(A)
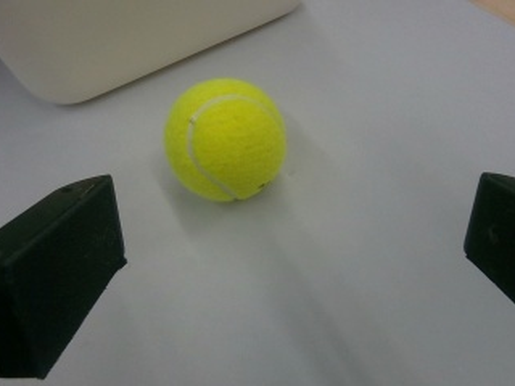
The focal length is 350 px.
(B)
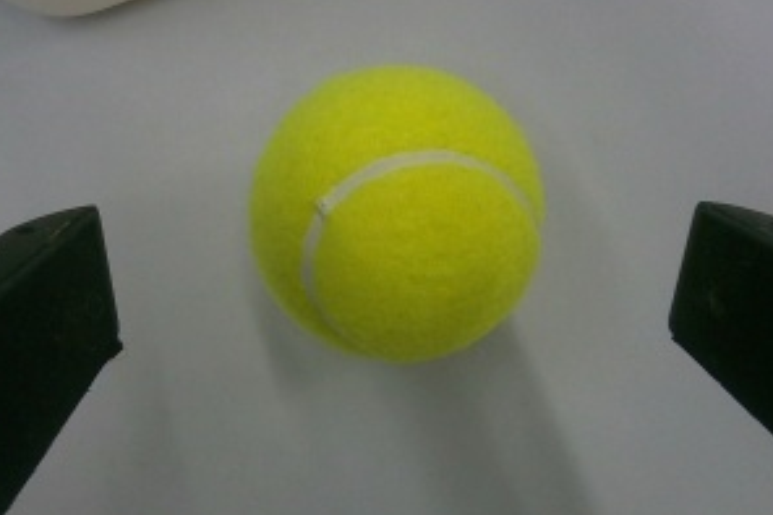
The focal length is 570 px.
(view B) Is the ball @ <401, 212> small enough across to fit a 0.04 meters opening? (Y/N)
N
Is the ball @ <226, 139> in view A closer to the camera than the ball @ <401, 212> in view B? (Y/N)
N
